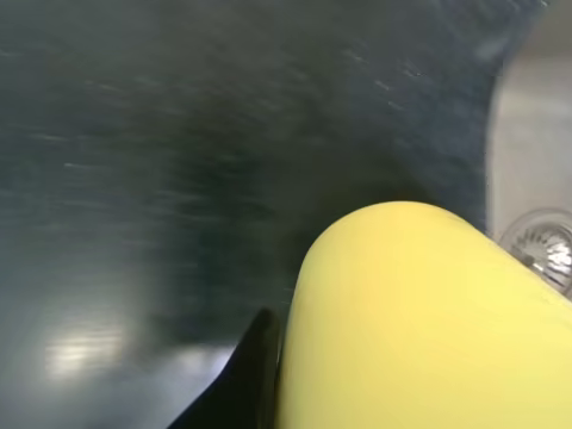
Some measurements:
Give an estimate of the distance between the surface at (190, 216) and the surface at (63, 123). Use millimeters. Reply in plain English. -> Straight-line distance, the surface at (190, 216) to the surface at (63, 123): 49 mm.
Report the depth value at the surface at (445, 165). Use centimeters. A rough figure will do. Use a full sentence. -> The surface at (445, 165) appears at a camera distance of 15 cm.
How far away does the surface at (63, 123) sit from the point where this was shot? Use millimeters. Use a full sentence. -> In camera coordinates, the surface at (63, 123) has a depth of 118 mm.
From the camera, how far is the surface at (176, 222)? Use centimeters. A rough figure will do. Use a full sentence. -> Measured from the camera, the surface at (176, 222) is 13 cm away.
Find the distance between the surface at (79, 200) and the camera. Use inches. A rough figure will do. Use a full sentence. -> In this image, the depth of the surface at (79, 200) is roughly 5 in.
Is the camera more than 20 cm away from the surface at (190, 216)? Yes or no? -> No.
